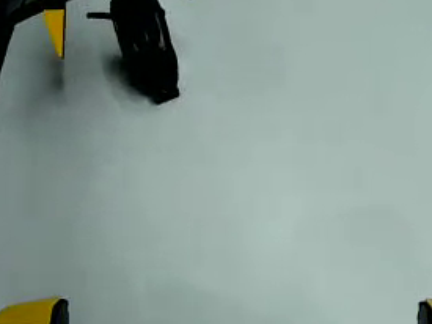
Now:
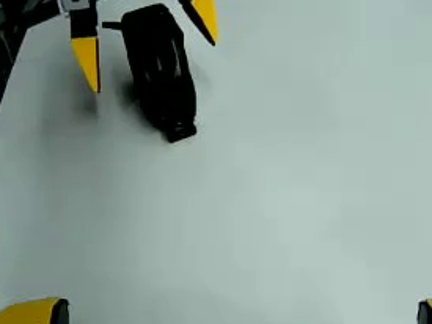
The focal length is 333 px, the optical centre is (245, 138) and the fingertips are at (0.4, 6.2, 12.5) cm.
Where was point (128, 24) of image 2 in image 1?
[114, 7]
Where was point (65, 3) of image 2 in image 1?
out of view
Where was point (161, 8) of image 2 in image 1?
out of view
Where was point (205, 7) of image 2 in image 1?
out of view
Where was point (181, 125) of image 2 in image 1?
[166, 90]
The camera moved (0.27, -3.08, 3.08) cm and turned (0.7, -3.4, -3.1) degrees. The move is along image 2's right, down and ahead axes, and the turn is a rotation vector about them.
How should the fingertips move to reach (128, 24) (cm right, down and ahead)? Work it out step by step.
Match in image 1: (114, 7)
Lens distortion: too large to triangulate
Depth by eye ≈ 24.7 cm
Right of the camera ≈ -9.5 cm
Down from the camera ≈ -9.3 cm
From the fingertips = (right, down, depth) - fingertips = (-9.5, -9.3, 24.7) - (0.4, 6.2, 12.5) = (-9.9, -15.5, 12.2) cm
Would closing now pinch that exact spot? no
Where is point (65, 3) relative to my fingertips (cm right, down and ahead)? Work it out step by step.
Match in image 1: out of view, so can't triangulate
Depth by eye ≈ 21.7 cm
Right of the camera ≈ -14.0 cm
Down from the camera ≈ -10.5 cm
From the fingertips = (right, down, depth) - fingertips = (-14.0, -10.5, 21.7) - (0.4, 6.2, 12.5) = (-14.4, -16.7, 9.2) cm
Would closing now pinch that exact spot? no
